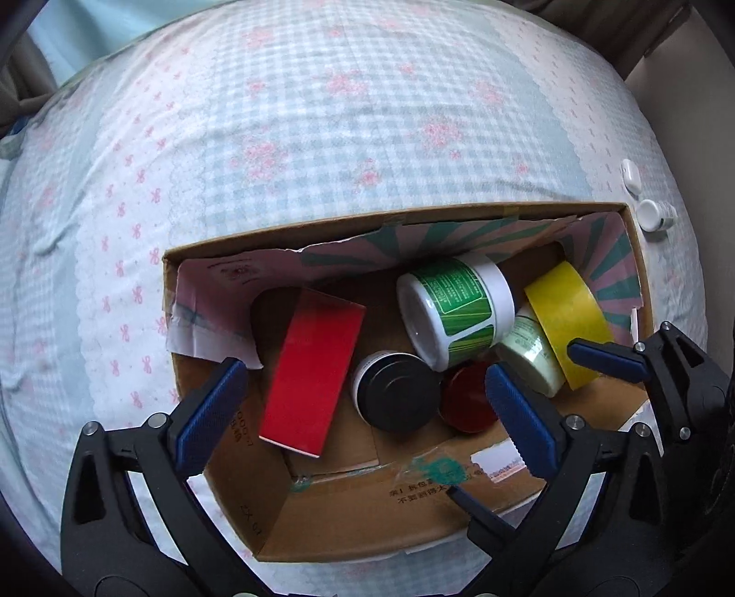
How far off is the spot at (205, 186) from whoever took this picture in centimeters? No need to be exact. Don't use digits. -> twenty-one centimetres
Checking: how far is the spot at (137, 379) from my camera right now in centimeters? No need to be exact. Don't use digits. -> seventeen centimetres
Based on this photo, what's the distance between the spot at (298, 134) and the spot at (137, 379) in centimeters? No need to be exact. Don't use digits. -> twenty-six centimetres
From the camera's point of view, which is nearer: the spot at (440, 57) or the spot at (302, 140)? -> the spot at (302, 140)
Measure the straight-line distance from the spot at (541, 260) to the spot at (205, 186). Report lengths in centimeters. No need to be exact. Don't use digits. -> thirty-one centimetres
